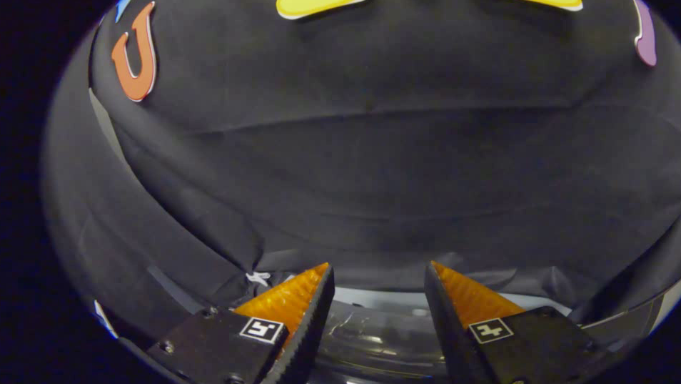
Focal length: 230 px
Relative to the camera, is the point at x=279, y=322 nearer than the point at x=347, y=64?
yes
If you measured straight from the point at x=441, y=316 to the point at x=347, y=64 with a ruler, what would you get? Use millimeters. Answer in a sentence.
Between the point at x=441, y=316 and the point at x=347, y=64, the distance is 296 mm.
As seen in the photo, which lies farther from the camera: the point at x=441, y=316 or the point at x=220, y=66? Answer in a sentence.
When the point at x=441, y=316 and the point at x=220, y=66 are compared by camera distance, the farther is the point at x=220, y=66.
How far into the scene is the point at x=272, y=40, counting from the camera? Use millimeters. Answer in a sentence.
Judging by eye, the point at x=272, y=40 is 232 mm from the camera.
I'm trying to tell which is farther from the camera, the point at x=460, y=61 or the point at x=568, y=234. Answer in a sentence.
Ranking the point at x=460, y=61 and the point at x=568, y=234 by depth, the farther comes out as the point at x=568, y=234.
